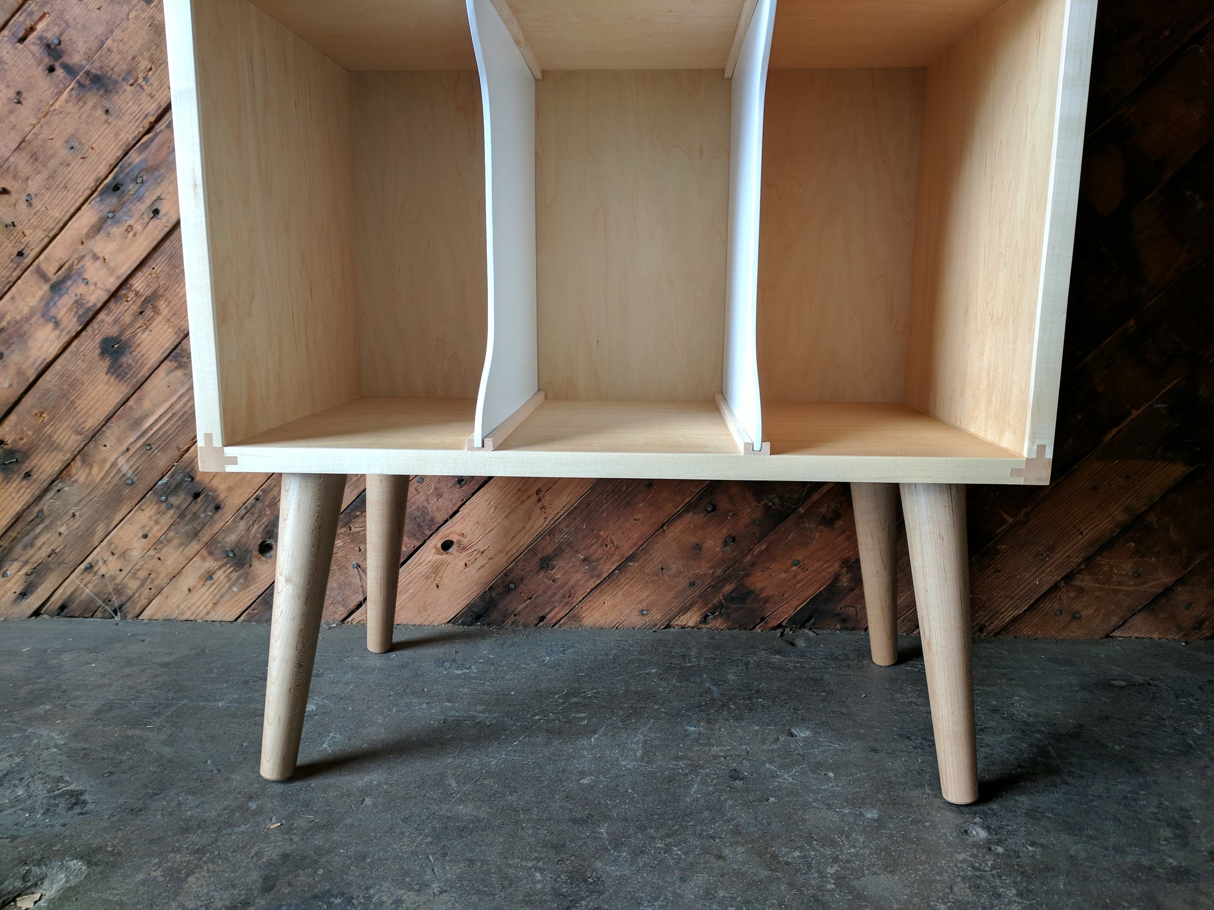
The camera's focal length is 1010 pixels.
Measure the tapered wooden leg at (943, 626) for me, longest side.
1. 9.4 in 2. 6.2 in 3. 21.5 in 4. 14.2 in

1

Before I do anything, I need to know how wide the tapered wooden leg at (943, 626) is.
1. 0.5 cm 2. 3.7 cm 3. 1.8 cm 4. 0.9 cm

2

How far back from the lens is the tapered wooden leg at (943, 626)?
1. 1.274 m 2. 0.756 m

2

